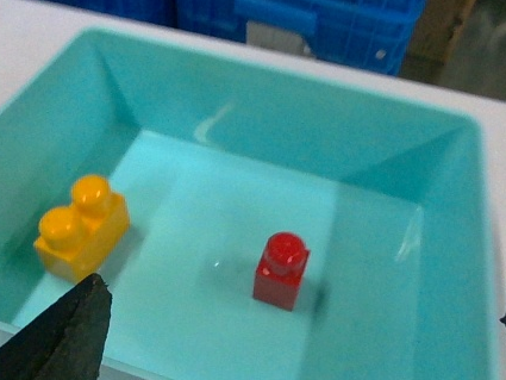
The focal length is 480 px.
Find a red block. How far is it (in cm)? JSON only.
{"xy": [280, 268], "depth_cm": 30.6}
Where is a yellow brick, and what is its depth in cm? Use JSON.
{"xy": [81, 224], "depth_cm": 30.8}
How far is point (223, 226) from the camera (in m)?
0.379
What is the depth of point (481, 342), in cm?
23.3
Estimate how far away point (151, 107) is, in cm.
42.0
